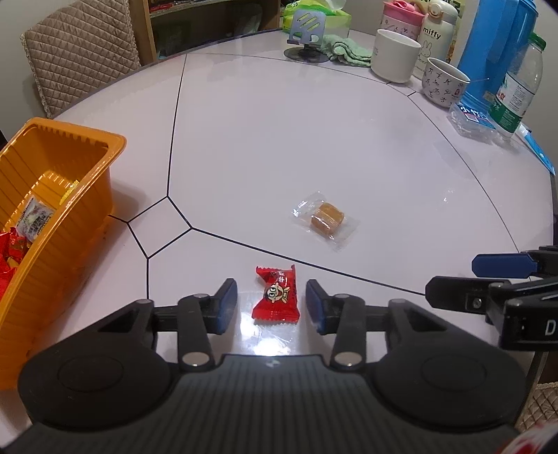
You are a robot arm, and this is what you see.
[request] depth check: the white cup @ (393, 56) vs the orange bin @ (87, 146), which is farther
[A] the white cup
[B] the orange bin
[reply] A
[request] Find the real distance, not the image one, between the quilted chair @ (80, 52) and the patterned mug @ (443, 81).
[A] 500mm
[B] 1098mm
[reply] B
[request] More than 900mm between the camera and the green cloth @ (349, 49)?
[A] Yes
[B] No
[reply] B
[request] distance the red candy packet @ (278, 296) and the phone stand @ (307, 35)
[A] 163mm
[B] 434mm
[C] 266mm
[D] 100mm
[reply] B
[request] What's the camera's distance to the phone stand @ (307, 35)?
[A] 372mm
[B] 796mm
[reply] A
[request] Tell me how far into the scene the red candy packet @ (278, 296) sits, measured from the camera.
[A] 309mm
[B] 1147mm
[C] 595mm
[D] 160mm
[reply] D
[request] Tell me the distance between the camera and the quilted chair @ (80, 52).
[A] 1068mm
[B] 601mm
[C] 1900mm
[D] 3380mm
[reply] B
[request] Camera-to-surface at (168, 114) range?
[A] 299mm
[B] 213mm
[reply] A
